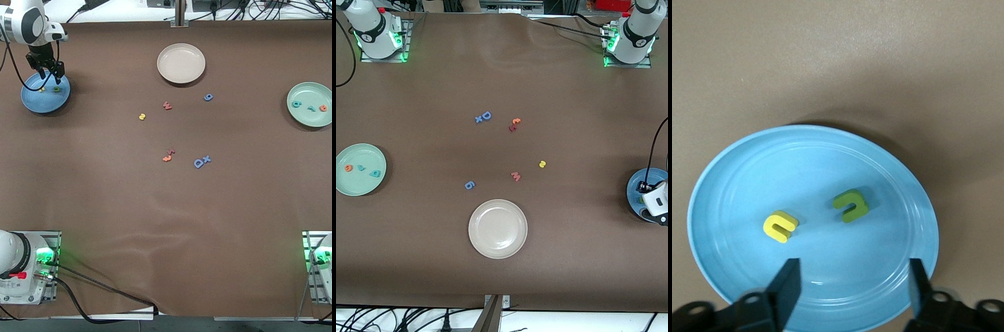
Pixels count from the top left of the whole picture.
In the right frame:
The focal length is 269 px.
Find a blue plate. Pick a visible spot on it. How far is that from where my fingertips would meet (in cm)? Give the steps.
Where the fingertips would meet: at (854, 270), depth: about 16.4 cm
Blue plate: at (731, 207), depth: about 21.8 cm
Ahead = object depth - fingertip depth = 21.8 - 16.4 = 5.4 cm
Right of the fingertips: about -10.4 cm
Down from the fingertips: about -3.1 cm
Straight-line distance = sqrt(ahead^2 + right^2 + down^2) = sqrt(5.4^2 + (-10.4)^2 + (-3.1)^2) = 12.1 cm
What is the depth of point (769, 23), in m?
0.178
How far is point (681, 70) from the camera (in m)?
0.189
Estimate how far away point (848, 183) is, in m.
0.212
